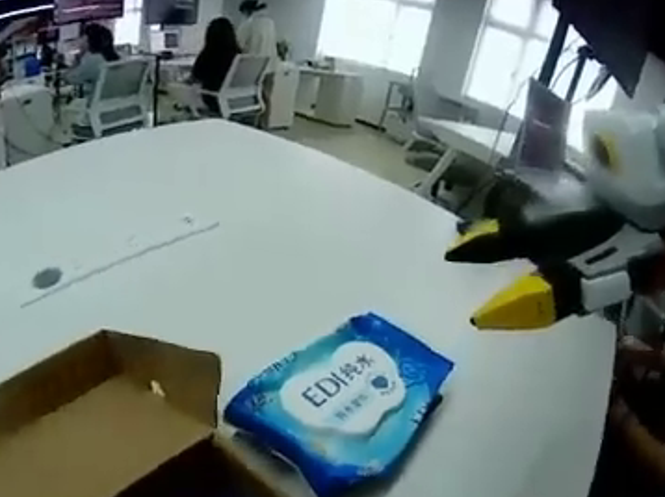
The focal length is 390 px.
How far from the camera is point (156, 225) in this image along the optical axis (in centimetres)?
51.4

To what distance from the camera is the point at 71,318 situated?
1.088 ft

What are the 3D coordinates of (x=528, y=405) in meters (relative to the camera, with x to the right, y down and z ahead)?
(0.219, 0.155, 0.364)

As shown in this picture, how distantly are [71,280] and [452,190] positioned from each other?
2483mm

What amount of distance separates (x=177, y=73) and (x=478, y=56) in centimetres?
306.4

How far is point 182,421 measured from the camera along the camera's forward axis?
0.609ft

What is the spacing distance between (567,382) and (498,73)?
4286mm

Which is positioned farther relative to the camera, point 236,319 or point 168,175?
point 168,175

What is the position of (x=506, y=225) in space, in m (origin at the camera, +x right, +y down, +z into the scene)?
(0.122, -0.023, 0.259)

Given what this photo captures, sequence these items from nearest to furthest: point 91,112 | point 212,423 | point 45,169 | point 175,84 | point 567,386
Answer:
point 212,423
point 567,386
point 45,169
point 91,112
point 175,84

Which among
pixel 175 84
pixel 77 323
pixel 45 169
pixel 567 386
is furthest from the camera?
pixel 175 84

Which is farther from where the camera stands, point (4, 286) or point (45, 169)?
point (45, 169)

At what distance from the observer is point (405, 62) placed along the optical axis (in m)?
4.269

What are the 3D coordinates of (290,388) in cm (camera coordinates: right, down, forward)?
(-3.0, 10.3, 27.3)

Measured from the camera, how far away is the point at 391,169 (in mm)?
3459

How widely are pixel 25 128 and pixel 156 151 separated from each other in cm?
221.3

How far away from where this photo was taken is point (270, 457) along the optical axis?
255 mm

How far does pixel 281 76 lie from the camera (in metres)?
3.508

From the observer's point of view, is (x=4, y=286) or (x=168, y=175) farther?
(x=168, y=175)

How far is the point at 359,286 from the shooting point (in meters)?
0.476

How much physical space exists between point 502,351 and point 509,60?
14.174 feet

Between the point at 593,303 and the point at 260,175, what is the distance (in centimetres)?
64.5

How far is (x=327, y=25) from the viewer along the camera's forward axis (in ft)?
14.970
